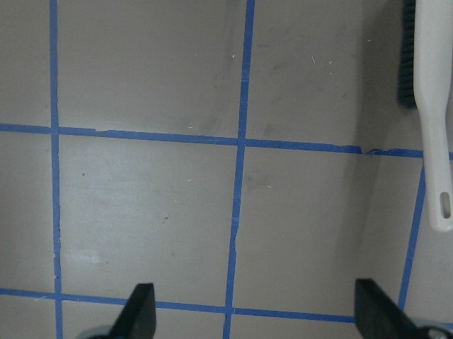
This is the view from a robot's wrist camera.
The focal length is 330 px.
1. Tell me the end-effector-frame translation to the brush located at x=433, y=106. I need it in millimetres. Tell me briefly.
Move 207 millimetres to the right, 107 millimetres up and 206 millimetres forward.
